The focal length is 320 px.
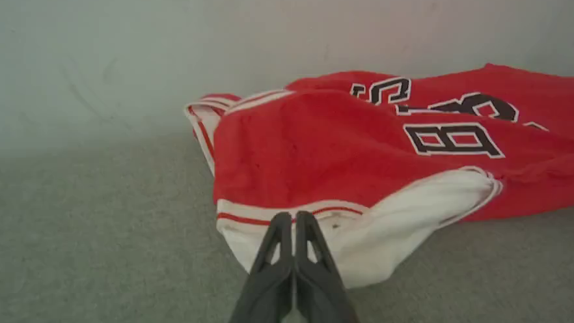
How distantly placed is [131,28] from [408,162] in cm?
26.2

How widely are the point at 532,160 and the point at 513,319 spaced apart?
11.6cm

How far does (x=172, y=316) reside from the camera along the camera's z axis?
163mm

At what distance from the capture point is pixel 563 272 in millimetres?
181

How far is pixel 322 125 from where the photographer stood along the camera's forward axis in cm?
20.1

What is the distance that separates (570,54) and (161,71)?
559mm

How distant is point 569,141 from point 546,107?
4.2 centimetres

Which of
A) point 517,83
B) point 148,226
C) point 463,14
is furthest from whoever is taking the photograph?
point 463,14

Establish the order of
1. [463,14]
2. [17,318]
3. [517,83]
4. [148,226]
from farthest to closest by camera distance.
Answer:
[463,14]
[517,83]
[148,226]
[17,318]

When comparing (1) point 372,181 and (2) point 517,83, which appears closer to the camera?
(1) point 372,181

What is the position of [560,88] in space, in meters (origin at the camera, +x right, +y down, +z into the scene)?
(0.253, -0.068, 0.280)

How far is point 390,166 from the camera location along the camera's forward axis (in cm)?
18.8

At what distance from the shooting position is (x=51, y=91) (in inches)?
12.43

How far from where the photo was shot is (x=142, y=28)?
0.966 feet

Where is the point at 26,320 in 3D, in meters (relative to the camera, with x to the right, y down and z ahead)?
(-0.134, 0.081, 0.162)

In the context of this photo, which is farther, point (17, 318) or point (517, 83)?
point (517, 83)

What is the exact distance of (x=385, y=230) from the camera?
0.15 metres

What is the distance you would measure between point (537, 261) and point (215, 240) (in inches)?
7.93

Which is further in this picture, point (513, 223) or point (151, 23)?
point (151, 23)

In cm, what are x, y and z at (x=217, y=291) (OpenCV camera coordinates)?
(-3.8, 7.1, 17.3)

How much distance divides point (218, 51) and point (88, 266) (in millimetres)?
225

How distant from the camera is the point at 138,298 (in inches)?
6.70

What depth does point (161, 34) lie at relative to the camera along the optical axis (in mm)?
302
